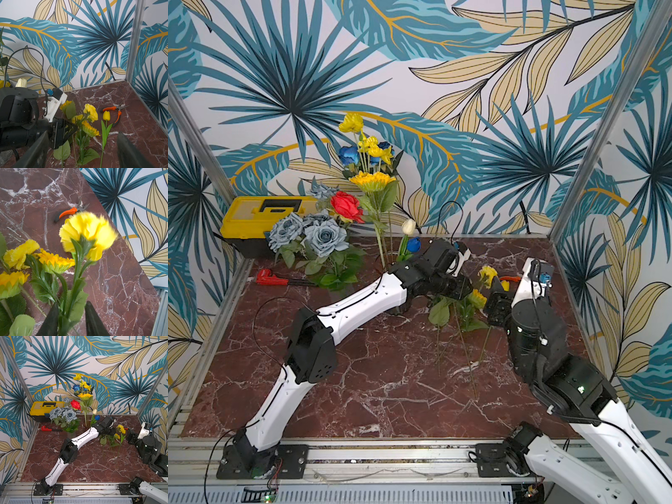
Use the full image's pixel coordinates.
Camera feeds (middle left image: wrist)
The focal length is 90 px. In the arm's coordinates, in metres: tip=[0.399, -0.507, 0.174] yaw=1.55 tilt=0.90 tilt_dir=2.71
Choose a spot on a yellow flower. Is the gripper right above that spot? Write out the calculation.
Yellow flower: pixel (20, 253)
Spot straight below the gripper: (47, 295)
Error right in the image ~ -0.058 m
Error up in the image ~ 0.069 m
Image right, in the arm's axes = (cos(yaw), sin(yaw)) = (cos(1.55), sin(1.55)) = (0.021, 1.000)
Image up, in the arm's axes = (-sin(yaw), cos(yaw)) = (-1.000, 0.021)
Move = error right * image right + error up * image up = -0.058 * (0.021, 1.000) + 0.069 * (-1.000, 0.021) = (-0.070, -0.057) m
New position = tip + move = (0.399, -0.507) + (-0.070, -0.057) = (0.329, -0.564) m
Length of the move = sqrt((-0.070)**2 + (-0.057)**2) = 0.090 m
Lined up (within 0.02 m)? 0.090 >= 0.02, so no
